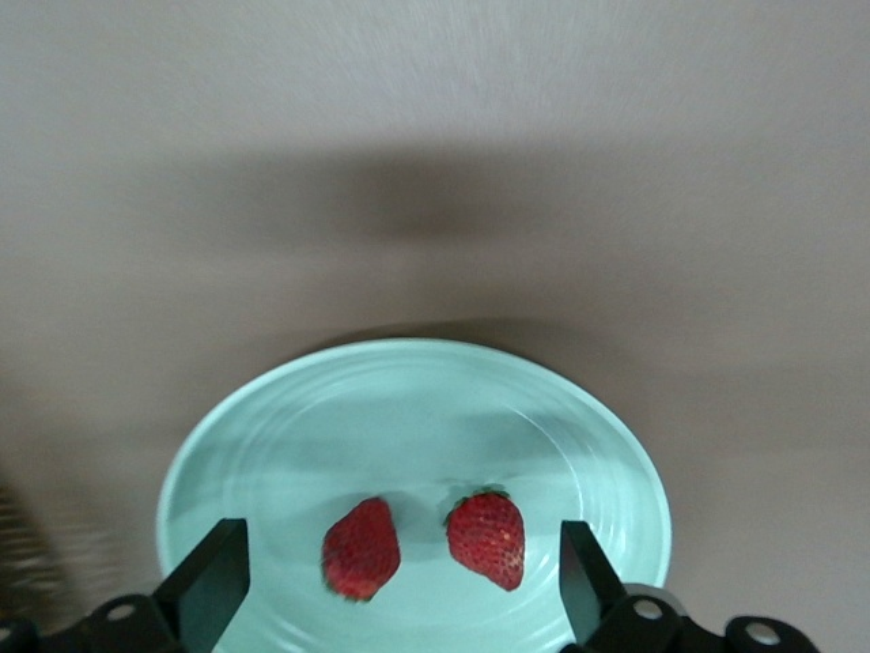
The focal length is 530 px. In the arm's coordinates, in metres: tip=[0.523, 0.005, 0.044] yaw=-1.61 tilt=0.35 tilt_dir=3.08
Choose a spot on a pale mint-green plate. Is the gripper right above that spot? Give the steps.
Pale mint-green plate: pixel (415, 422)
Going straight down, the gripper lands at: (413, 440)
Gap right in the picture ≈ 0.002 m
Gap up in the picture ≈ 0.009 m
Picture right, in the arm's axes = (cos(yaw), sin(yaw)) = (cos(-1.61), sin(-1.61)) = (-0.039, -0.999)
Picture up, in the arm's axes = (-sin(yaw), cos(yaw)) = (0.999, -0.039)
Move = gap right × picture right + gap up × picture up = 0.002 × (-0.039, -0.999) + 0.009 × (0.999, -0.039) = (0.009, -0.002) m
Goal = tip + move = (0.523, 0.005) + (0.009, -0.002) = (0.532, 0.003) m
Length of the move = √(0.009² + (-0.002)²) = 0.009 m
Lined up (within 0.02 m)? 0.009 < 0.02, so yes
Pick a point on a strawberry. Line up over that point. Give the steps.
Strawberry: pixel (360, 544)
Going straight down, the gripper lands at: (413, 440)
Gap right in the picture ≈ -0.021 m
Gap up in the picture ≈ -0.034 m
Picture right, in the arm's axes = (cos(yaw), sin(yaw)) = (cos(-1.61), sin(-1.61)) = (-0.039, -0.999)
Picture up, in the arm's axes = (-sin(yaw), cos(yaw)) = (0.999, -0.039)
Move = gap right × picture right + gap up × picture up = -0.021 × (-0.039, -0.999) + (-0.034) × (0.999, -0.039) = (-0.033, 0.022) m
Goal = tip + move = (0.523, 0.005) + (-0.033, 0.022) = (0.490, 0.027) m
Length of the move = √((-0.033)² + 0.022²) = 0.040 m
Lined up already (within 0.02 m)? 0.040 ≥ 0.02, so no
